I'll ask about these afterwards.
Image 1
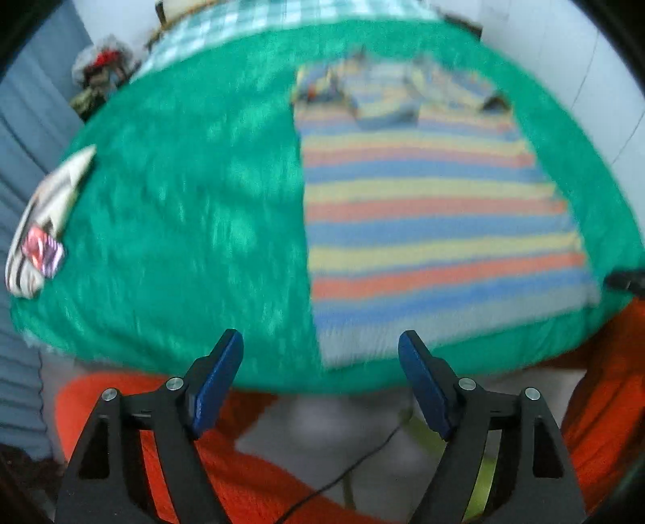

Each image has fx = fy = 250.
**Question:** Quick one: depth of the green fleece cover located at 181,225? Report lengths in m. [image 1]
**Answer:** 0.270

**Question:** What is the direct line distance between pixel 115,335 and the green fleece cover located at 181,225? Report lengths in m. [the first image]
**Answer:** 0.164

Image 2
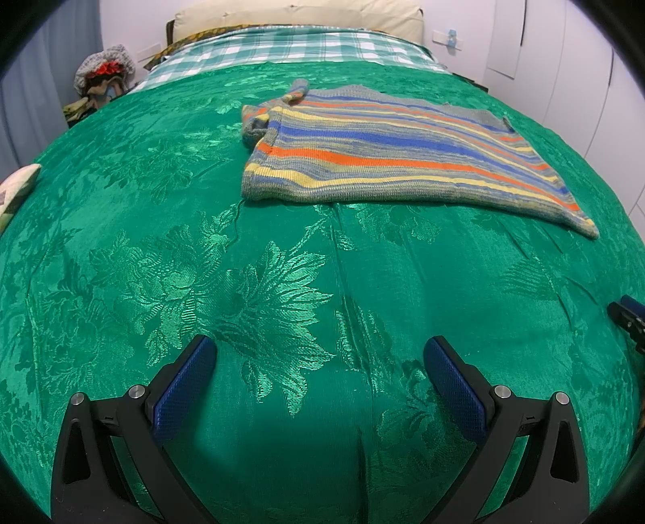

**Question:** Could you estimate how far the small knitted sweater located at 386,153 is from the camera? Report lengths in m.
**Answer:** 0.158

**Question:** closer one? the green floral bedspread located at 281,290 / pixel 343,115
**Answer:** green floral bedspread located at 281,290

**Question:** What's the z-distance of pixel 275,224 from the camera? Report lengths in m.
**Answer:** 0.132

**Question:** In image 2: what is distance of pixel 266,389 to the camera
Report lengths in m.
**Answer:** 0.084

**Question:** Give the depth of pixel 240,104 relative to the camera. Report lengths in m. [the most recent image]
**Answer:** 0.287

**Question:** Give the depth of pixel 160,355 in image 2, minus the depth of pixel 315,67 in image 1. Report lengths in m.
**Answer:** -0.314

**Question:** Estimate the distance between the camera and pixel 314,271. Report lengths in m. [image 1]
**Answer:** 0.231

